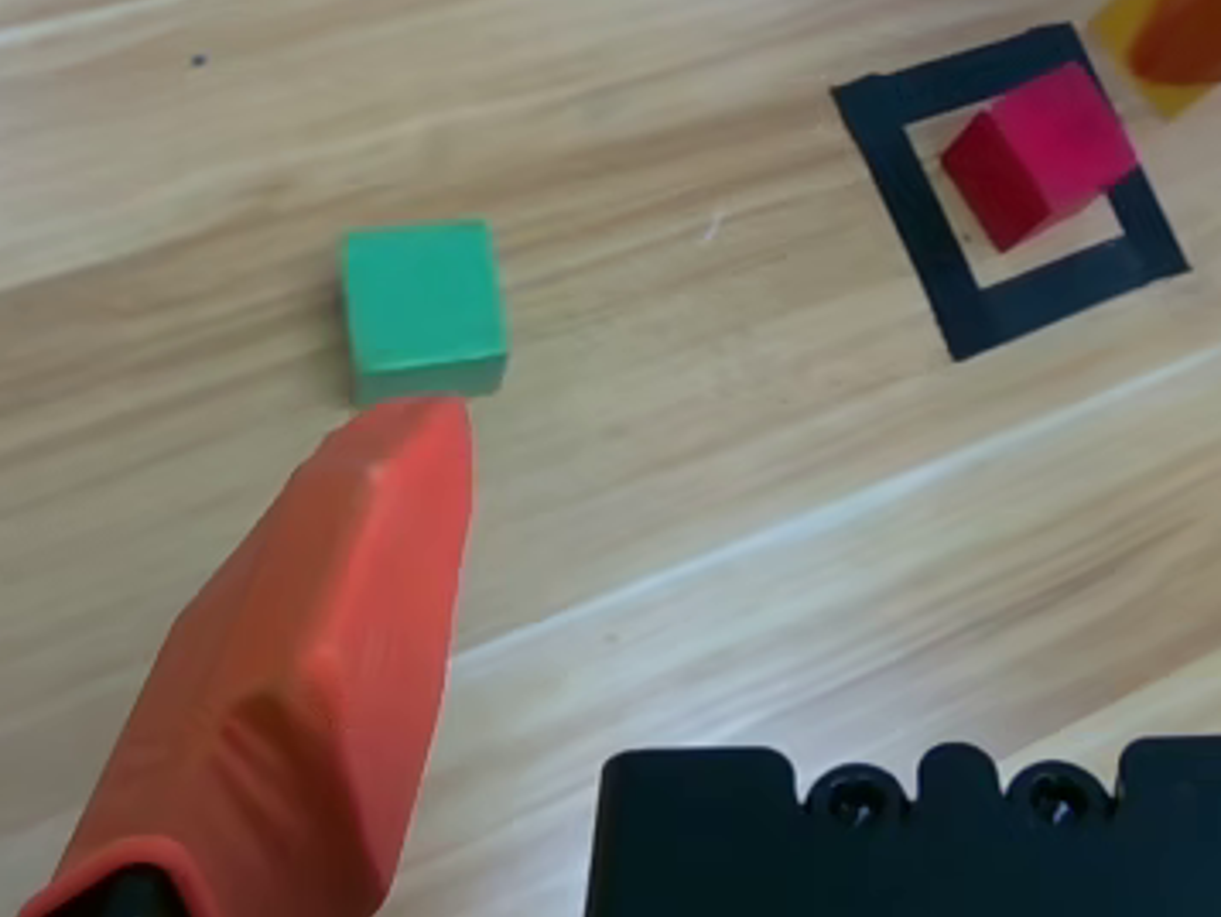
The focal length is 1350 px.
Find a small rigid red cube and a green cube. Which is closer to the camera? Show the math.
Small rigid red cube: at (1048, 145), depth: about 42.6 cm
Green cube: at (425, 316), depth: about 35.8 cm
Depths: 35.8 < 42.6
Answer: green cube
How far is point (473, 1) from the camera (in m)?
0.433
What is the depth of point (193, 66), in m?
0.403
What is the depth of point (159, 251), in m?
0.384
